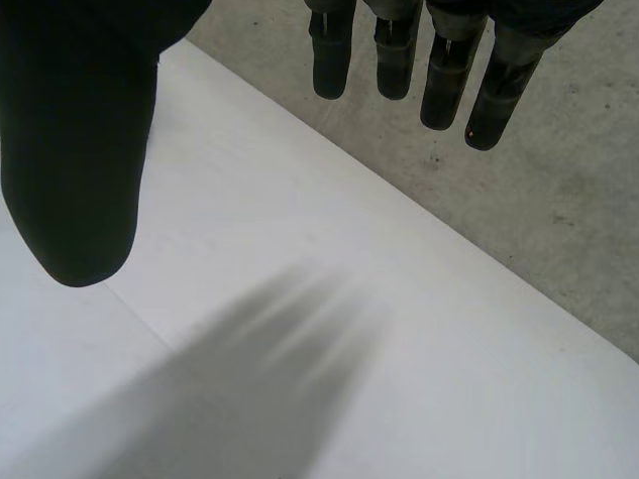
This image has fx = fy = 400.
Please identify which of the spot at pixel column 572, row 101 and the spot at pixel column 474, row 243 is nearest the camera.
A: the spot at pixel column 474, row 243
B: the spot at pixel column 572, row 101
B
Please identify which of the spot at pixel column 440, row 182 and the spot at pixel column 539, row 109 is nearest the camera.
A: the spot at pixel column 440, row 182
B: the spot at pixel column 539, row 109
B
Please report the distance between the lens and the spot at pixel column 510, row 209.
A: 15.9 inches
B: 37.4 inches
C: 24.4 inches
C
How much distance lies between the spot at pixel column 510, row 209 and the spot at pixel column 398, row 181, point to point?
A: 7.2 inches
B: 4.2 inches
A
